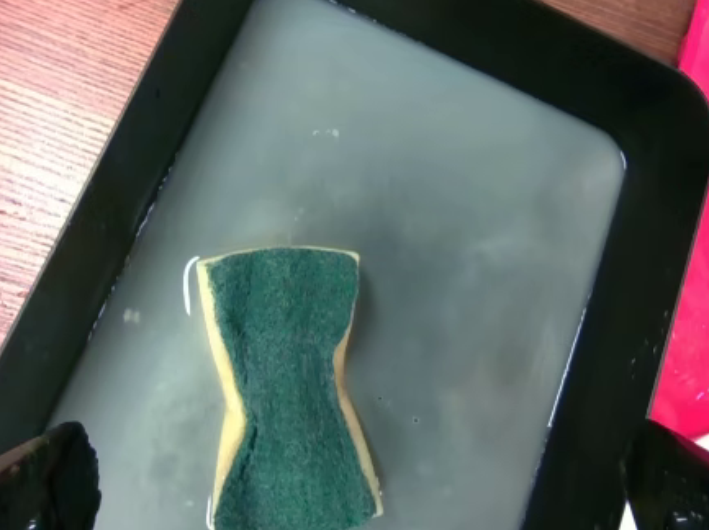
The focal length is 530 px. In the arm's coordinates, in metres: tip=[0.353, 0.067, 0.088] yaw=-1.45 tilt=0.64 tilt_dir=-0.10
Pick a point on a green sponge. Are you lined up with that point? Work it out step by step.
Green sponge: pixel (297, 485)
Going straight down, the gripper lands at: (320, 407)
Error right in the image: about -0.007 m
Error up in the image: about -0.022 m
Image right, in the arm's axes = (cos(yaw), sin(yaw)) = (cos(-1.45), sin(-1.45)) = (0.121, -0.993)
Image up, in the arm's axes = (-sin(yaw), cos(yaw)) = (0.993, 0.121)
Move = error right * image right + error up * image up = -0.007 * (0.121, -0.993) + (-0.022) * (0.993, 0.121) = (-0.023, 0.004) m
New position = tip + move = (0.353, 0.067) + (-0.023, 0.004) = (0.330, 0.071) m
Distance to move = sqrt((-0.023)^2 + 0.004^2) = 0.023 m
Lined up (within 0.02 m)? 0.023 >= 0.02, so no
